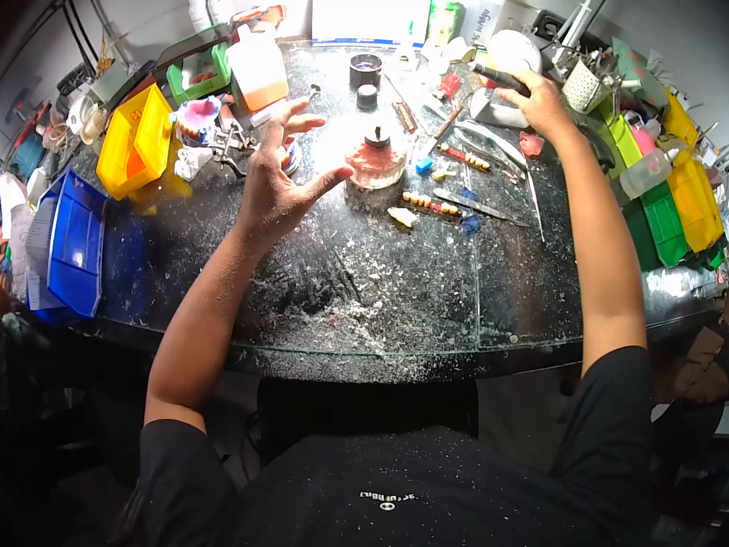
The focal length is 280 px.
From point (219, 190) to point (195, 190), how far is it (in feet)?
0.136

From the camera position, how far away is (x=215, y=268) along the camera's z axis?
246 mm

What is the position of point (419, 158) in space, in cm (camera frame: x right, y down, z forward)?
(7.1, -15.2, 34.4)

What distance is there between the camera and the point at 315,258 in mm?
314

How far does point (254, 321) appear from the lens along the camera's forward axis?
29.7cm

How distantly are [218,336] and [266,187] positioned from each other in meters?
0.154

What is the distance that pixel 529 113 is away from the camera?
0.273 meters

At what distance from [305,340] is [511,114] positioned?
45.5cm

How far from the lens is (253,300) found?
30.3cm

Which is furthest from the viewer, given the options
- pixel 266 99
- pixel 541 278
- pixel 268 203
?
pixel 266 99

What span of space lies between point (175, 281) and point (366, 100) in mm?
362

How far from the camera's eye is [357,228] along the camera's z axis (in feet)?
1.062

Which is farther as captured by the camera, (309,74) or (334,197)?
(309,74)

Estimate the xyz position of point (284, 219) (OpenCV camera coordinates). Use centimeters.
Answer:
(-7.3, -4.8, 24.5)

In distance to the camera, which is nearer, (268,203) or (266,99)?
(268,203)

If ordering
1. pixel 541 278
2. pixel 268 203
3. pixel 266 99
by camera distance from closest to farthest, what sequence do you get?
pixel 268 203 < pixel 541 278 < pixel 266 99

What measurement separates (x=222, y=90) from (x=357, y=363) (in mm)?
478

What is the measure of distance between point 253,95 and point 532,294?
48.6cm

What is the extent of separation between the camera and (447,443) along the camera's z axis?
277 millimetres

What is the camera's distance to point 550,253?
1.059 feet

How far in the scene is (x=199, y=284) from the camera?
0.807 ft

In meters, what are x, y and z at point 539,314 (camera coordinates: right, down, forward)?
(0.223, 0.054, 0.305)

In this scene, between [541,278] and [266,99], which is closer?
[541,278]
